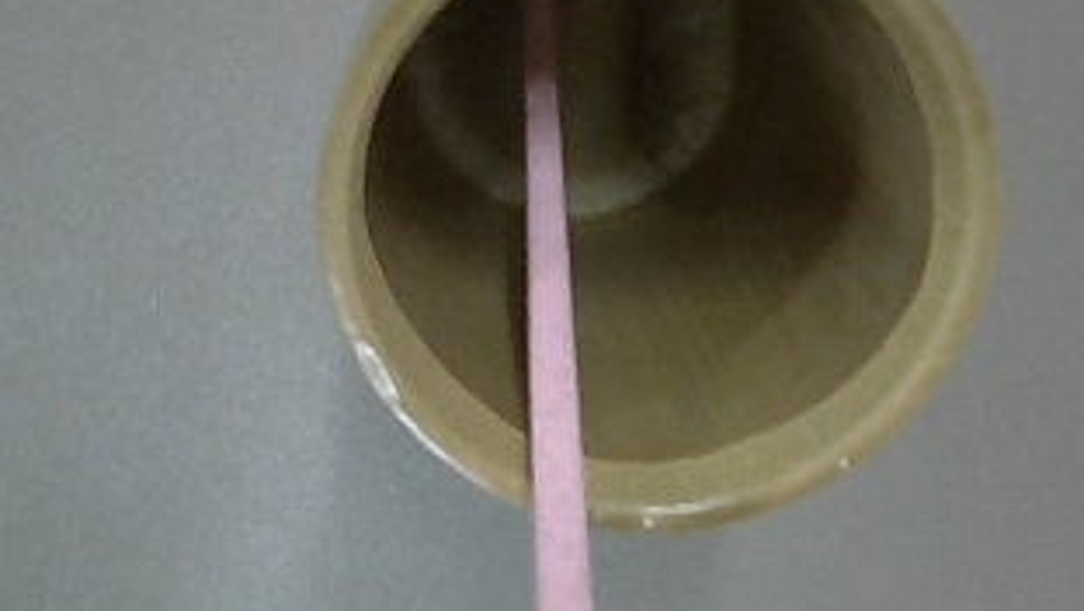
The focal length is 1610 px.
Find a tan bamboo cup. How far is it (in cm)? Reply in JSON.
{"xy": [779, 130], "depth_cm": 27.6}
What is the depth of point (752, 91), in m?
0.295
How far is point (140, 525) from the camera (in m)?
0.340
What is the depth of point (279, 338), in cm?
32.8
